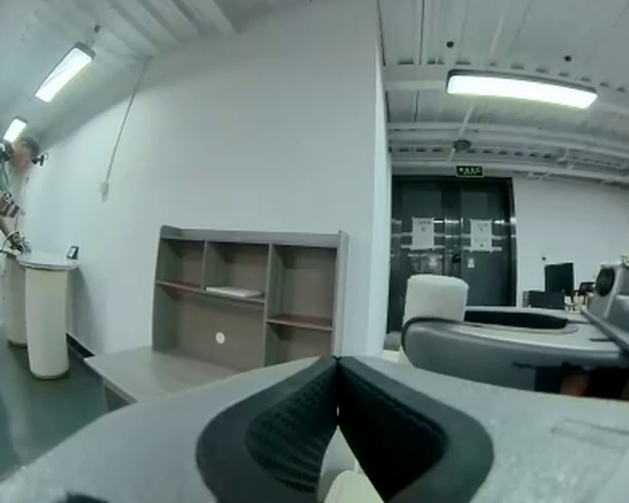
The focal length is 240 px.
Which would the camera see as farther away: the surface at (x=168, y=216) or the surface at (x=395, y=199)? the surface at (x=395, y=199)
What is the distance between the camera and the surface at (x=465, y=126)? about 1.99 metres
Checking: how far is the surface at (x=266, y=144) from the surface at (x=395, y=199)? about 2.92 metres
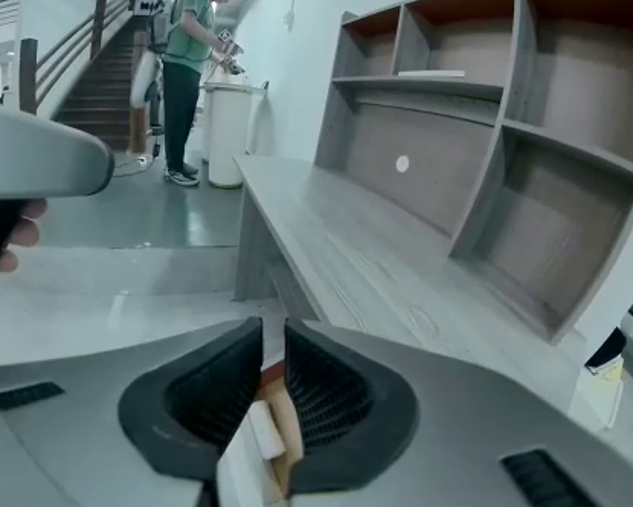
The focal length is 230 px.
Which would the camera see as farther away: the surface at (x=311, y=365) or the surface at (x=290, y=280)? the surface at (x=290, y=280)
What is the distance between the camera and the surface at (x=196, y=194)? about 1.34 metres
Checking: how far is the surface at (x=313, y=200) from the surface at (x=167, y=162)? about 1.41 metres
